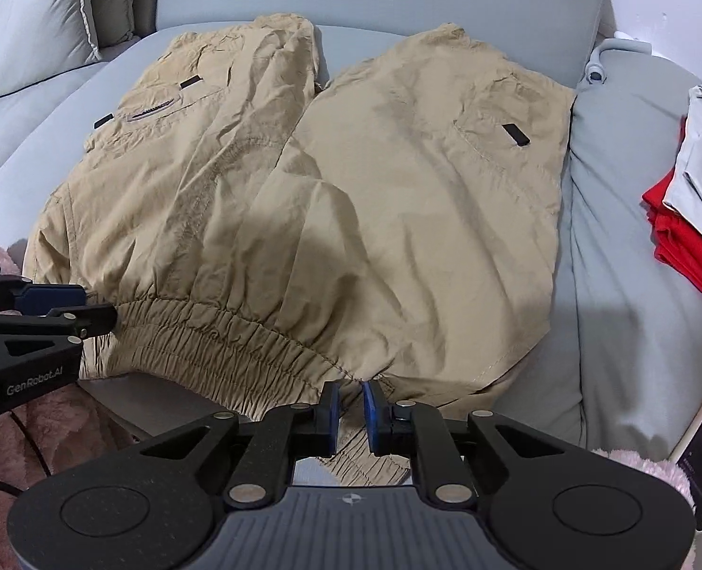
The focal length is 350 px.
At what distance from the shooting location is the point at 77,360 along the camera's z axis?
0.118m

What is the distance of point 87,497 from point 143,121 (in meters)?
0.357

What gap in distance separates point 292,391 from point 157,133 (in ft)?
0.864

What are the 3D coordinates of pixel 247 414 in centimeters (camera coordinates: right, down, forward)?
(-5.3, 6.5, 16.4)

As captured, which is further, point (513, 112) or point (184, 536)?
point (513, 112)

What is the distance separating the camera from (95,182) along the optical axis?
0.686 ft

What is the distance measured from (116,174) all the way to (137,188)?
3.6 centimetres

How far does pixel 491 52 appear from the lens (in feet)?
1.267

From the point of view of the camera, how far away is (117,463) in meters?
0.052

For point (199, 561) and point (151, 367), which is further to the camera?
point (151, 367)

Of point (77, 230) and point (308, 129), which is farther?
point (308, 129)

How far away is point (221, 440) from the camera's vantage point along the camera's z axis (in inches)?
2.76

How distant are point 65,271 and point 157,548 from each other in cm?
23.7

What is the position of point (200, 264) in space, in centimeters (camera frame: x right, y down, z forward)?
(-8.0, -1.2, 17.6)

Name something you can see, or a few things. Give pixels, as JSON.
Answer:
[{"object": "shorts", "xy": [348, 201]}]

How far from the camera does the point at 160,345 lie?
0.165 metres

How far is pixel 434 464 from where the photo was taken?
0.202 ft

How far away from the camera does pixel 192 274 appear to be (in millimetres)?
173
